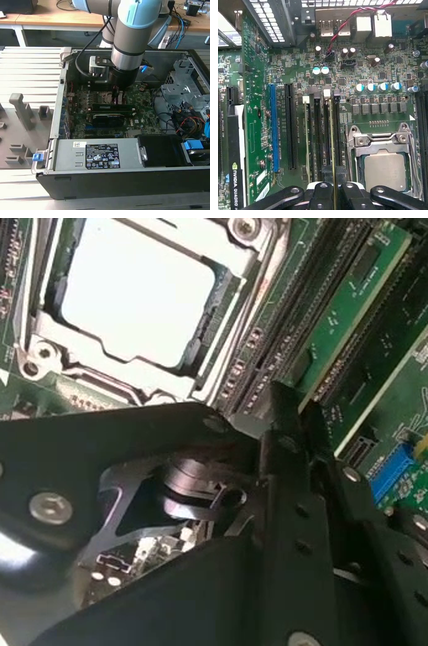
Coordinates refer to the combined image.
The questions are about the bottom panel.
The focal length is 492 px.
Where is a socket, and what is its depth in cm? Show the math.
Location: (137, 283)
Opposite edges: (31, 250), (263, 303)
Size in the image = √((263 − 31)² + (303 − 250)²) = 238 px
Real size ≈ 7.7 cm
Distance = focal length × real size ÷ size in the image = 492 × 7.7 ÷ 238 = 15.9 cm
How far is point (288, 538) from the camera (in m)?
0.085
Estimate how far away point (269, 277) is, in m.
0.159
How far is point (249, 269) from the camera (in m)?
0.155
